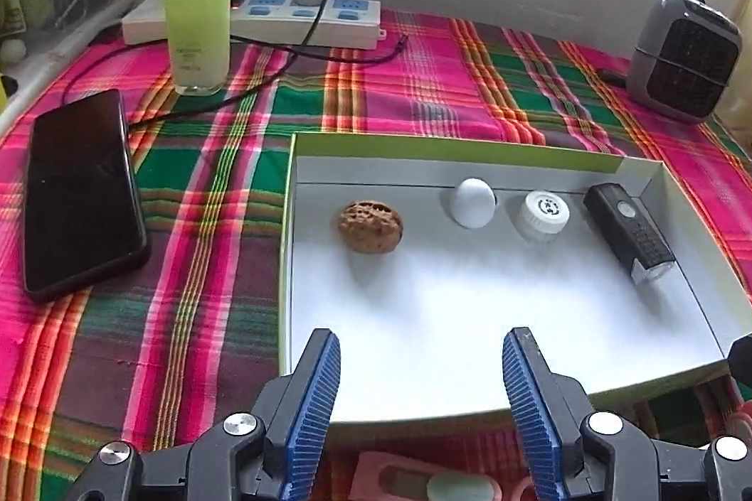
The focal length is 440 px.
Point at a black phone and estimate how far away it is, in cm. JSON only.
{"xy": [79, 190], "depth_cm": 18.9}
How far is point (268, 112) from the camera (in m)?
0.280
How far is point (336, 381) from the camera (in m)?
0.112
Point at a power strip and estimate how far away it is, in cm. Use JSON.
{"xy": [278, 19], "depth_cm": 34.0}
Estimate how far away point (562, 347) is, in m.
0.196
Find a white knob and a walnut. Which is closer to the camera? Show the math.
White knob: at (472, 202), depth: about 22.4 cm
Walnut: at (371, 227), depth: about 19.5 cm
Depths: 19.5 < 22.4
Closer: walnut
